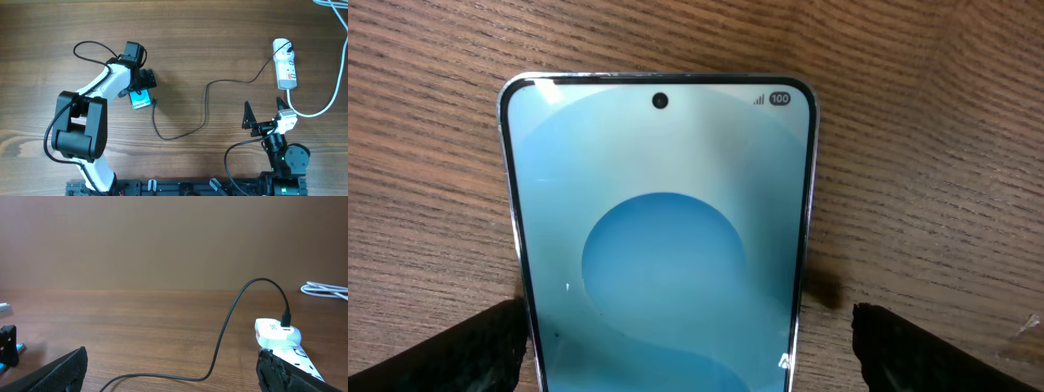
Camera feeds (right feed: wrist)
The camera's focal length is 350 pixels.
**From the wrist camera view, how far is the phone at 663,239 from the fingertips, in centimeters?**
2.5 centimeters

